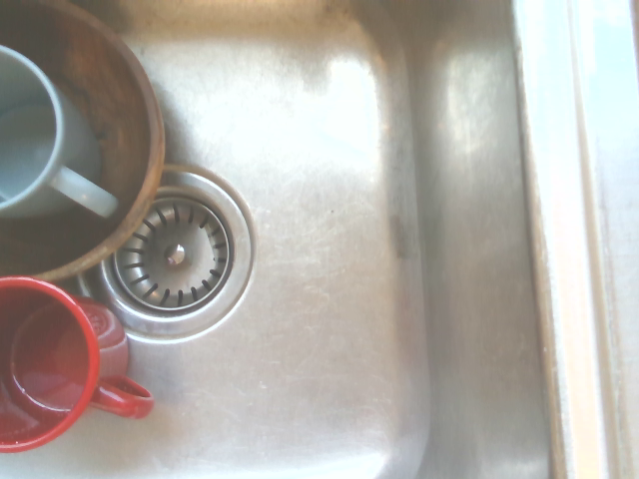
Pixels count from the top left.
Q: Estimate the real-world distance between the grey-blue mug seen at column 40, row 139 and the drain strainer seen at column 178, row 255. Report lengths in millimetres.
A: Around 113 mm
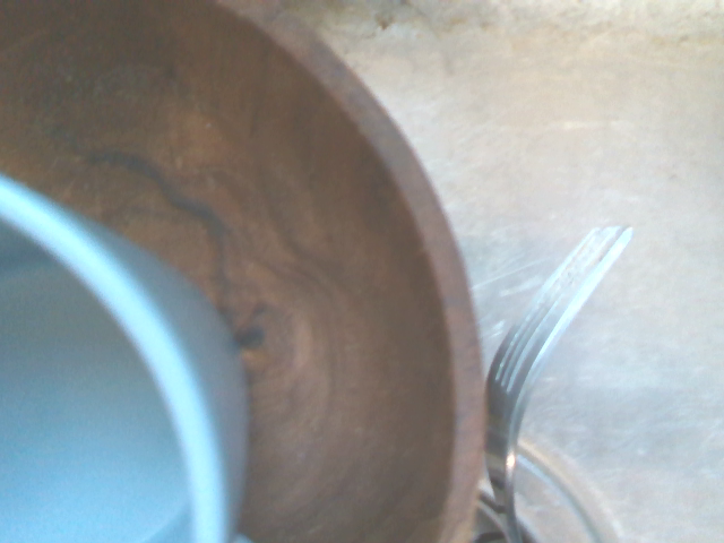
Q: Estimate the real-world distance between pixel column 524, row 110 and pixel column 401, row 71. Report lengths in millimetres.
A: Around 37 mm
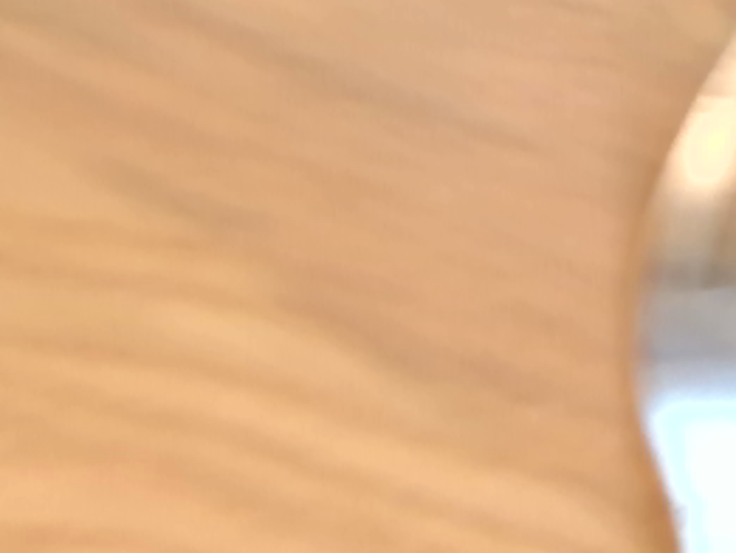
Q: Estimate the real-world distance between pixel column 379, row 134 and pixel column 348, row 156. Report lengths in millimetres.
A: Around 5 mm
